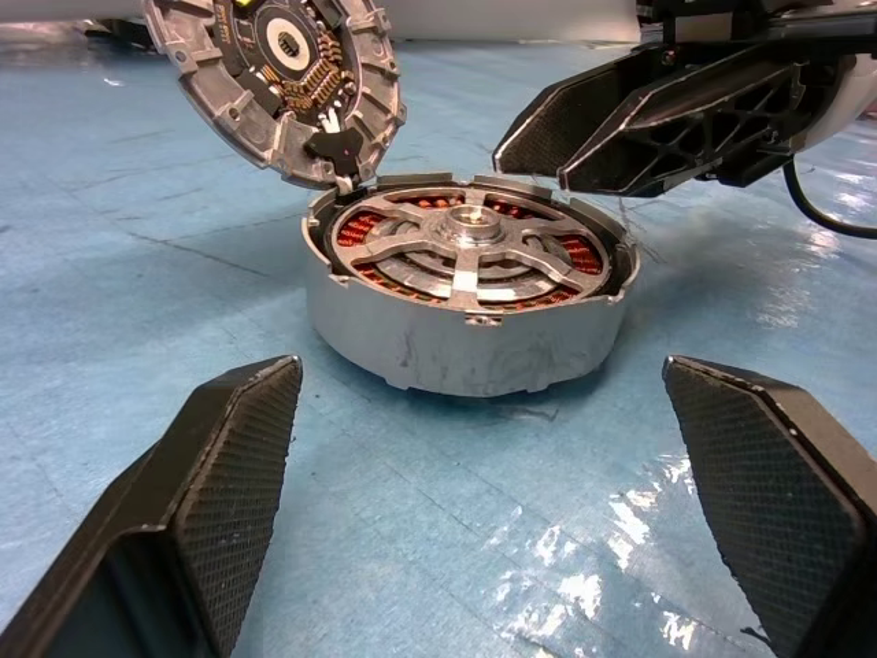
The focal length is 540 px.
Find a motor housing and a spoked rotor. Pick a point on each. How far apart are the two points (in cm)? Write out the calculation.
Motor housing: at (461, 337), depth ≈ 12.0 cm
Spoked rotor: at (469, 250), depth ≈ 14.7 cm
Gap in the image plane ≈ 2.4 cm
Depth gap = 14.7 - 12.0 = 2.7 cm
Total distance = √(gap in the image plane² + depth gap²) = √(2.4² + 2.7²) = 3.6 cm
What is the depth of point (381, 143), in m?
0.183
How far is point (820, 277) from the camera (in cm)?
22.4
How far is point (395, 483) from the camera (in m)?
0.116
